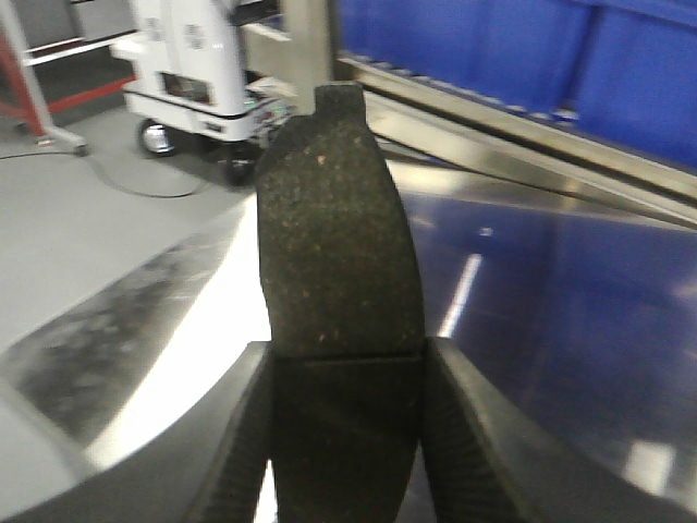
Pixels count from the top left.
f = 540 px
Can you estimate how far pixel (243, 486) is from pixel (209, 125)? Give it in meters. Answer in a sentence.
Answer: Measured in 3D, the distance from pixel (209, 125) to pixel (243, 486) is 2.309 m.
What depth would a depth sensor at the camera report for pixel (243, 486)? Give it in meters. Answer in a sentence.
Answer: Relative to the camera, pixel (243, 486) sits at a depth of 0.082 m.
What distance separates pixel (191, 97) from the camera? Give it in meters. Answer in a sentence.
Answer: The estimated depth of pixel (191, 97) from the camera is 2.287 m.
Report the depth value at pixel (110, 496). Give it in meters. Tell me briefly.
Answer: The camera's distance to pixel (110, 496) comes out to 0.063 m.
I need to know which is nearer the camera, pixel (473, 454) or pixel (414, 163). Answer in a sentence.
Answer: Pixel (473, 454) and pixel (414, 163) differ in depth, and the closer of them is pixel (473, 454).
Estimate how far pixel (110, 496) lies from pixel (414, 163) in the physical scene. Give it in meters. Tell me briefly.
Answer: From pixel (414, 163) to pixel (110, 496) it is 0.684 m.
